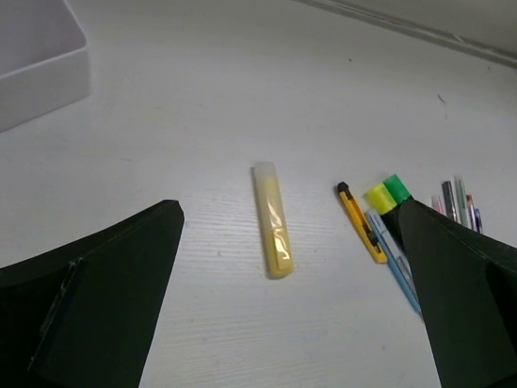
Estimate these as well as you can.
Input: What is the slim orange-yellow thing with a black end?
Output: It looks like a utility knife.
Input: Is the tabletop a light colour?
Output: Yes, the tabletop is whitish.
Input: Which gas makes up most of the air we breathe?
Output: Nitrogen
Input: What's the real length of the pale yellow stick at (271, 233), longest dimension, in centimetres?
Output: I'd guess 12.1 centimetres.
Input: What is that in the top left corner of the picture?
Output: It's part of a white container with raised sides.
Input: Quick check: width of the pale yellow stick at (271, 233), in centimetres?
Output: Somewhere near 2.7 centimetres.
